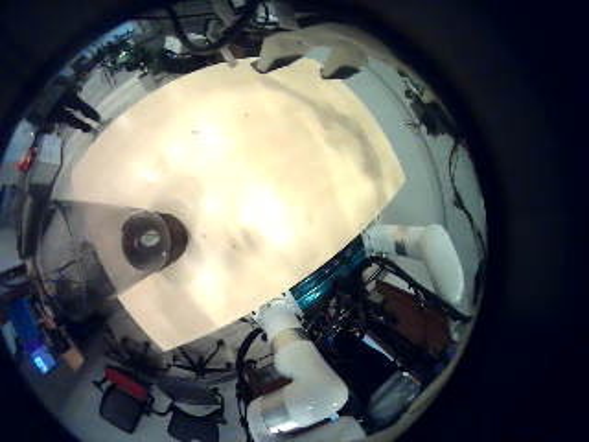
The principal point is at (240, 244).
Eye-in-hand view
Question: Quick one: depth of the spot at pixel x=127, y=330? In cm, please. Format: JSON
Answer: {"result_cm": 105.8}

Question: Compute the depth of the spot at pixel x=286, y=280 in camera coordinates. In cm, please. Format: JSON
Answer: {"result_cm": 33.6}

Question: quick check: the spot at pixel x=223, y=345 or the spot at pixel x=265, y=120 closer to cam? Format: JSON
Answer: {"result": "spot at pixel x=265, y=120"}

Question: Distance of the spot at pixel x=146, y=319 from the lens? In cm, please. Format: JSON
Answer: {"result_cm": 32.8}

